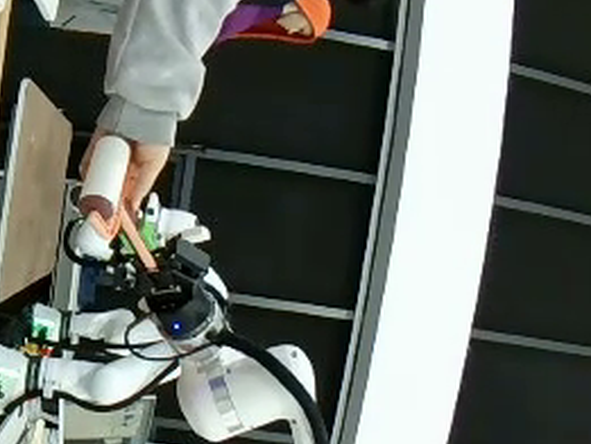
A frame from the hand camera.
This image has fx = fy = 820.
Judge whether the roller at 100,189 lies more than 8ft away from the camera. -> no
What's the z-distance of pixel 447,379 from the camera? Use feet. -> That's 13.1ft.
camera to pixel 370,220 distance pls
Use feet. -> The camera is 13.4ft from pixel 370,220.
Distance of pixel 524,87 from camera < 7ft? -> no
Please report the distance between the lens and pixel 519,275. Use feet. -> 13.4ft, roughly.
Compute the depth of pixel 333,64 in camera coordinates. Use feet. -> 13.1ft from the camera.
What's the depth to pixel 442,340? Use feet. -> The depth is 13.0ft.
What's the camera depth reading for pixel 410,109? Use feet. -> Roughly 12.8ft.
